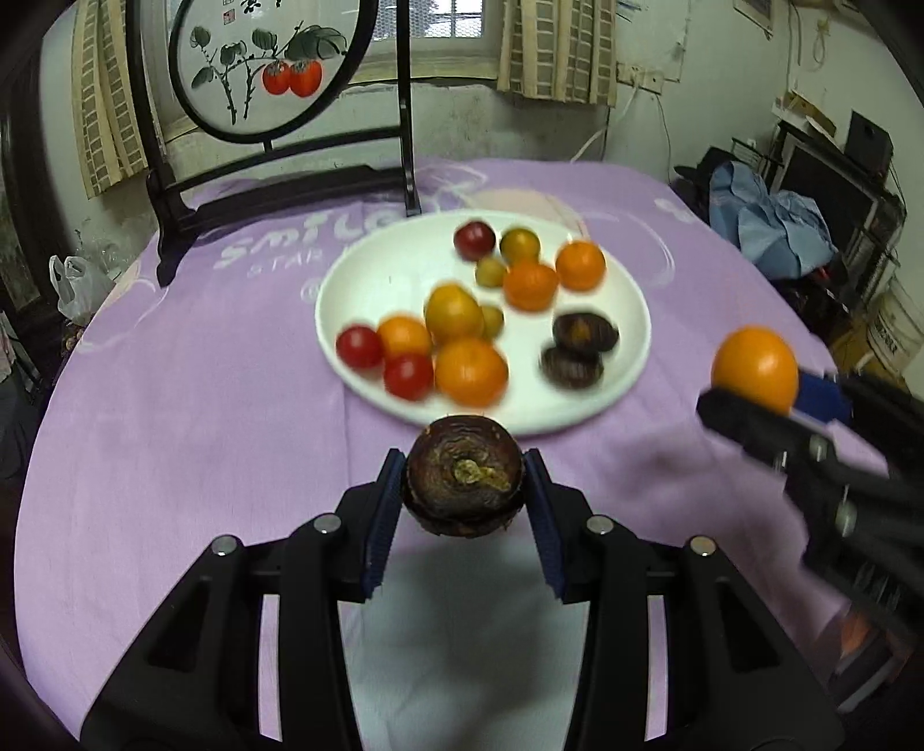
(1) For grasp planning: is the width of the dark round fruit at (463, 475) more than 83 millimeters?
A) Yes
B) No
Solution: B)
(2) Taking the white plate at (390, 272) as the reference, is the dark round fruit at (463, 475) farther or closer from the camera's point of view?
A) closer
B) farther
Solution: A)
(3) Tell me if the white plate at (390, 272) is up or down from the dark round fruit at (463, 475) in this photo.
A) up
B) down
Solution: A)
